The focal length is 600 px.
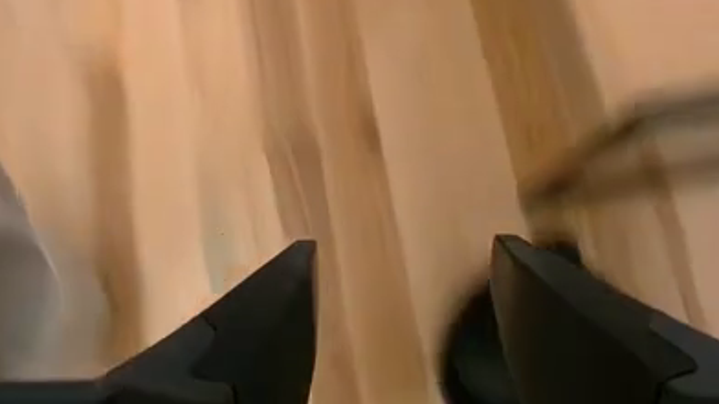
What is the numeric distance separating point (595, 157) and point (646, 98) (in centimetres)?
15.5

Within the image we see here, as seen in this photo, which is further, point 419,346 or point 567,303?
point 419,346

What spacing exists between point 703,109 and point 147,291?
340 mm

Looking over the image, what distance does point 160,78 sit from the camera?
427 mm

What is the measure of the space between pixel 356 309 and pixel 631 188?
0.211 metres

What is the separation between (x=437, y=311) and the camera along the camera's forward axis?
40.0 cm

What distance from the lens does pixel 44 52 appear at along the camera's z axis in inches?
16.83

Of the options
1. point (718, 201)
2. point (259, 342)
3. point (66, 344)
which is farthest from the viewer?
point (718, 201)

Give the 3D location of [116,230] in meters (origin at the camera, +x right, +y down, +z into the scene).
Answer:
(-0.166, 0.019, 0.403)

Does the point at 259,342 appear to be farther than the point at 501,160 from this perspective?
No

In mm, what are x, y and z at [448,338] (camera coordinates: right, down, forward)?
(58, 89, 396)

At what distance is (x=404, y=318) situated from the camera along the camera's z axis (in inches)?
15.67

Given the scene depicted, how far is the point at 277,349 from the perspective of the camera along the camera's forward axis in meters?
0.074

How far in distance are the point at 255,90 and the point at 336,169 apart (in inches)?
3.29

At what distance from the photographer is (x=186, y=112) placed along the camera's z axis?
422 millimetres

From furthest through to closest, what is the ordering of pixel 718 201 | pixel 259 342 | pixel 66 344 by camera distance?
pixel 718 201 → pixel 66 344 → pixel 259 342

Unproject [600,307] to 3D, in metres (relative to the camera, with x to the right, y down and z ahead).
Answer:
(0.030, 0.013, 0.077)

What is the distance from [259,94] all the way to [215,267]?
0.127m

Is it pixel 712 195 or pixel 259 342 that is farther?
pixel 712 195

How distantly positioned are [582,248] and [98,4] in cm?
39.6

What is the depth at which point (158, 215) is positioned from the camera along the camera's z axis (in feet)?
1.332

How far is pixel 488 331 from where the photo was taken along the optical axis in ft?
1.303

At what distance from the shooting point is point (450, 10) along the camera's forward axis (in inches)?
17.61
